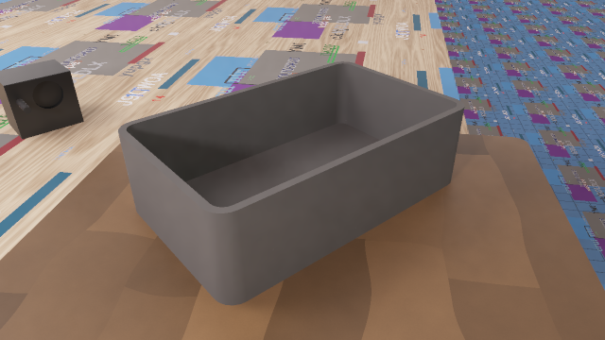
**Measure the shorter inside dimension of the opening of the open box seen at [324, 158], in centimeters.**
14.3 cm

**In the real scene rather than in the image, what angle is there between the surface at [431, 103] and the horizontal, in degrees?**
90°

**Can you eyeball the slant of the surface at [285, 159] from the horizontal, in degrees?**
0°

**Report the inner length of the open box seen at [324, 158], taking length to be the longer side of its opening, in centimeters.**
23.6 cm

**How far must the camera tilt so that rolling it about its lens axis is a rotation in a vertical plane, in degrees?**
31°

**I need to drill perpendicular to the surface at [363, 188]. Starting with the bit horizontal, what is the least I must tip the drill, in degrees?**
0°

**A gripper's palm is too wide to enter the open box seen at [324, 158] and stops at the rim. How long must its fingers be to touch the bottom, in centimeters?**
6.8 cm

